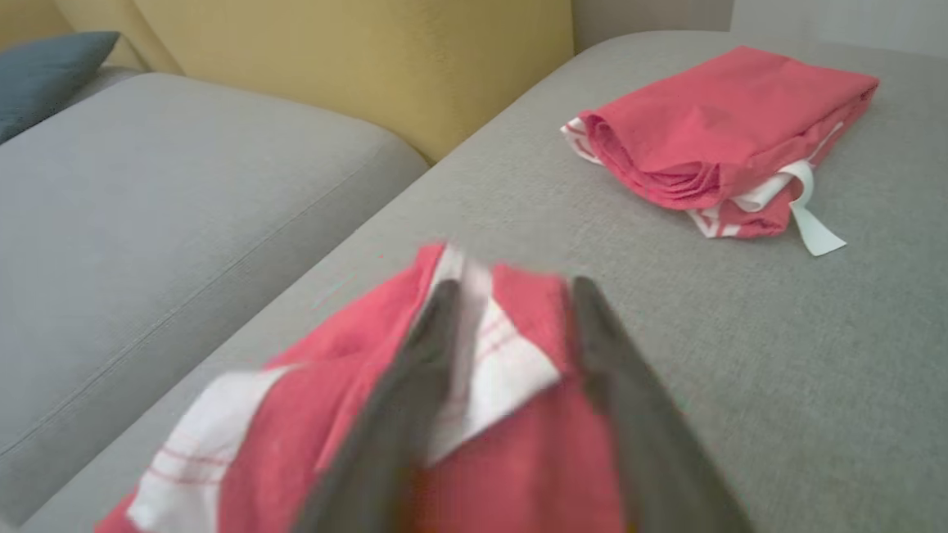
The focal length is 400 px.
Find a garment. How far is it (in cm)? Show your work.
Position in the image: (730, 128)
Endpoints: (584, 111), (820, 162)
Size in the image = sqrt((820 - 584)^2 + (162 - 111)^2) = 241 px
Actual size: about 17.2 cm
Distance = focal length * actual size / size in the image = 400 * 17.2 / 241 = 28.5 cm
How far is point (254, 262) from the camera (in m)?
0.42
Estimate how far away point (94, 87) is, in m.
1.13
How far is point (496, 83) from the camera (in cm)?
54.7
